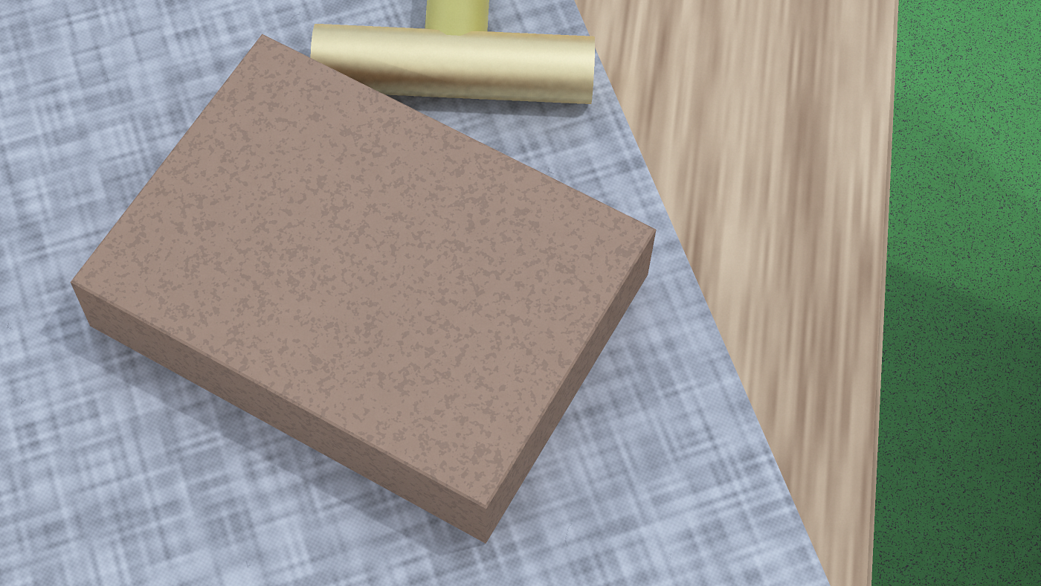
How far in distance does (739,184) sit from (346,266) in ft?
0.539

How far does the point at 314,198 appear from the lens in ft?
2.100

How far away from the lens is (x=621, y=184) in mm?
689

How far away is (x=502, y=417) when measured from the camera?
60.3cm

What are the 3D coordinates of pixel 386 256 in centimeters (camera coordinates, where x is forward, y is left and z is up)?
(63.0, 4.8, 1.3)

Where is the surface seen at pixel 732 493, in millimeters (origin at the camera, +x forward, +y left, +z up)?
(632, -76, -72)

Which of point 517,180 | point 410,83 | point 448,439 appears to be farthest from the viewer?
point 410,83

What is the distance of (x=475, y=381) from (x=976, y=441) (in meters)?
1.007

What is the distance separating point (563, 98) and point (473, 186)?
70mm

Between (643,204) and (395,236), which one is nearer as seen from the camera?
(395,236)

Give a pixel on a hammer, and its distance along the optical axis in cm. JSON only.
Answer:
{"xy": [460, 58], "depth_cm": 68.4}

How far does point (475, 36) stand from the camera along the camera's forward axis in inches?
27.08

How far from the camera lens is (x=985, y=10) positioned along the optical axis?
1.731 m

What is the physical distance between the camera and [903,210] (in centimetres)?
162.6

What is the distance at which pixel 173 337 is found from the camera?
61.4cm

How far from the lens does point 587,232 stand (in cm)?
63.6

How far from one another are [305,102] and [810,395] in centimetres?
21.6

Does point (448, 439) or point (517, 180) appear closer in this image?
point (448, 439)
